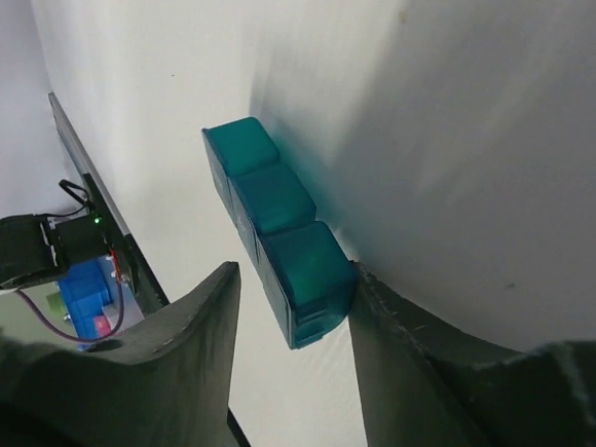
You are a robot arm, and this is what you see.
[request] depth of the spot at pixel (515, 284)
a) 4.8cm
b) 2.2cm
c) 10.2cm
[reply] c) 10.2cm
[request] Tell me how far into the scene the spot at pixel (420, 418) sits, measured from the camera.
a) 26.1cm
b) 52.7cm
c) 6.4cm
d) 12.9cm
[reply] c) 6.4cm
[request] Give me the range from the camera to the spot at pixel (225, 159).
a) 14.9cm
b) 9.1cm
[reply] a) 14.9cm
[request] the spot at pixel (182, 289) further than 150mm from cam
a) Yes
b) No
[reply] a) Yes
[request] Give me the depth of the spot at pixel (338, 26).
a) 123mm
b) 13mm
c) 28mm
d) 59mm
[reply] a) 123mm
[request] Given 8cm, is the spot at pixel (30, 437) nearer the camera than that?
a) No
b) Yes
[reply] b) Yes
